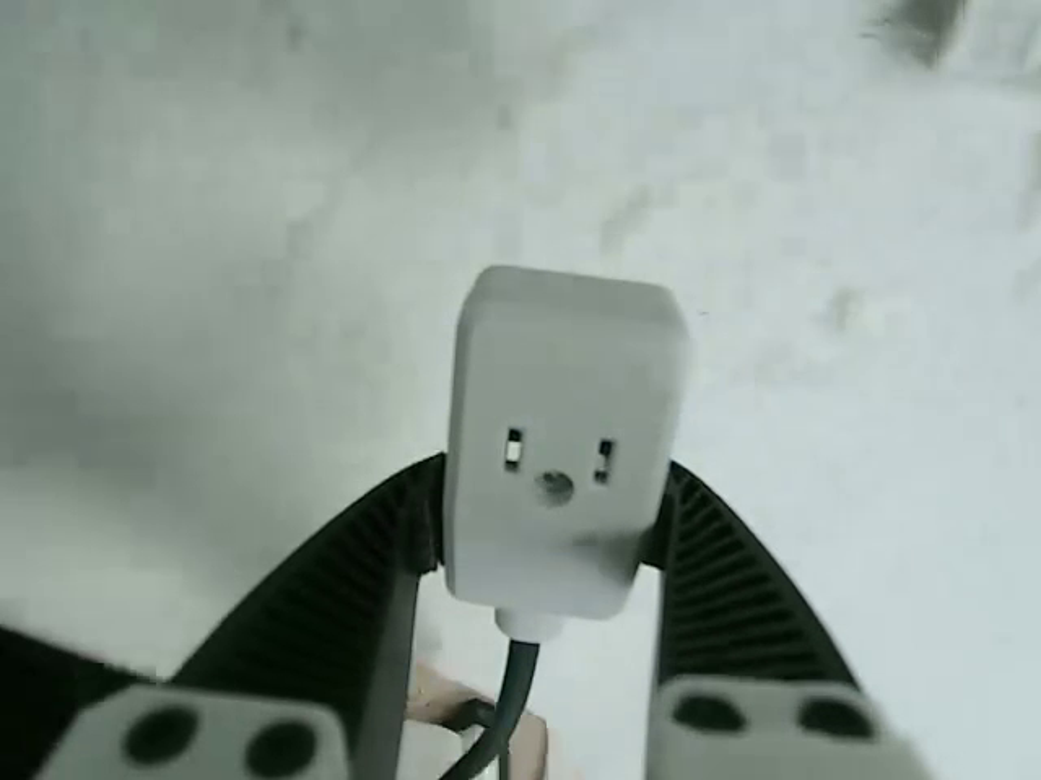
Prompt: The plug located at (570, 361) — how wide is it in reality?
(A) 3 centimeters
(B) 2 centimeters
Response: (A) 3 centimeters

Prompt: How far off is the plug located at (570, 361) from whoever took this picture?
(A) 20 centimeters
(B) 10 centimeters
Response: (B) 10 centimeters

